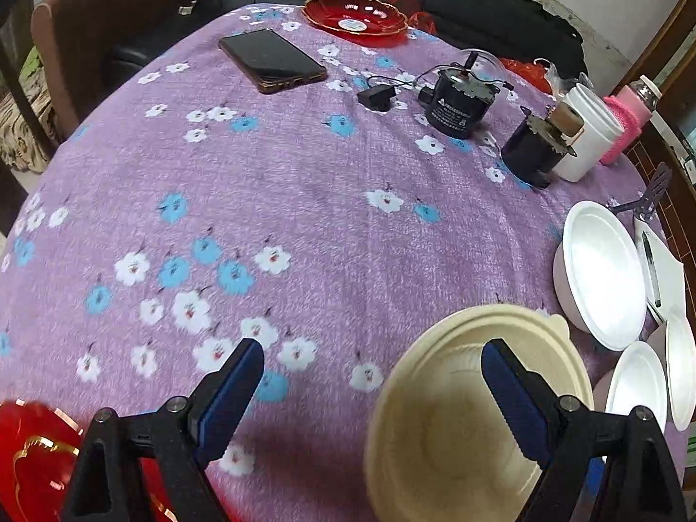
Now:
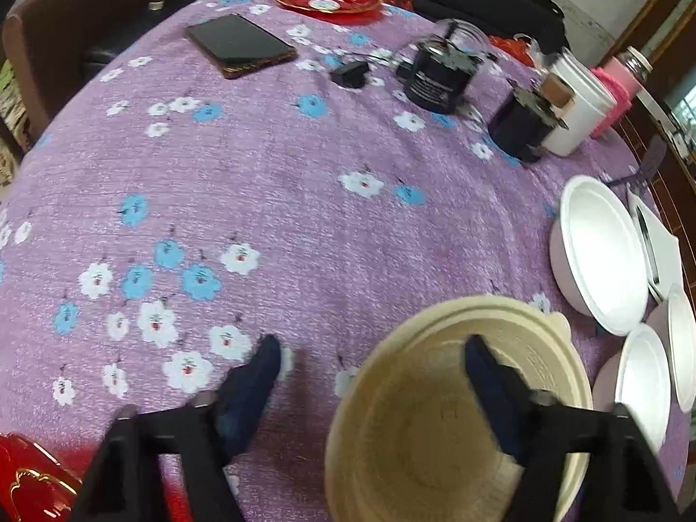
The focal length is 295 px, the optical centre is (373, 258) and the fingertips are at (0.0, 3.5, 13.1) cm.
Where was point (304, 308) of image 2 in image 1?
[328, 307]
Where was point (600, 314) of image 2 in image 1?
[597, 331]
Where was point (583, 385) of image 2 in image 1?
[587, 391]
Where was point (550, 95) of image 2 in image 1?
[561, 124]
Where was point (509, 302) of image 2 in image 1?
[522, 310]
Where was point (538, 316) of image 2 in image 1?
[549, 326]
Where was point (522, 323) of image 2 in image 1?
[534, 331]
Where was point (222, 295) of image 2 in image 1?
[254, 290]
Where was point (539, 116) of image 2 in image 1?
[549, 144]
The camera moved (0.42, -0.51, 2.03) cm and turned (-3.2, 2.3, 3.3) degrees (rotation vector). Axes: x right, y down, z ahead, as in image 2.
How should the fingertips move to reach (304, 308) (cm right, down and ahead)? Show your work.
Match in image 1: (328, 307)
Lens distortion: small
With the camera's turn undone = (328, 307) rotated by (3.2, -2.3, -3.3) degrees = (319, 293)
Parallax in x = 319 - 304 = 15 px
Pixels from centre = 319 - 373 = -54 px
Depth = (focal length × move right - pixels from centre × move ahead) / parallax = (295 × 0.42 - (-54) × 2.03) / 15 = (123.9 - (-109.62)) / 15 = 233.52 / 15 = 15.6 cm
Right of the camera = (x - centre x) × depth / focal length = (304 - 373) × 15.6 / 295 = -3.6 cm
Down from the camera = (y - centre y) × depth / focal length = (308 - 258) × 15.6 / 295 = 2.6 cm
Offset = (right, down, depth) - fingertips = (-3.6, 2.6, 15.6) - (0.0, 3.5, 13.1) = (-3.6, -0.9, 2.5) cm
If I closed now, would that point be between the fingertips? no
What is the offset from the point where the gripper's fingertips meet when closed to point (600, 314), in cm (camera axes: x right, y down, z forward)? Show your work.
Match in image 1: (597, 331)
Lens distortion: too large to triangulate
Depth ≈ 15.7 cm
Right of the camera ≈ 15.7 cm
Down from the camera ≈ 3.9 cm
Offset = (right, down, depth) - fingertips = (15.7, 3.9, 15.7) - (0.0, 3.5, 13.1) = (15.7, 0.4, 2.6) cm
If I closed now, would that point be between the fingertips? no
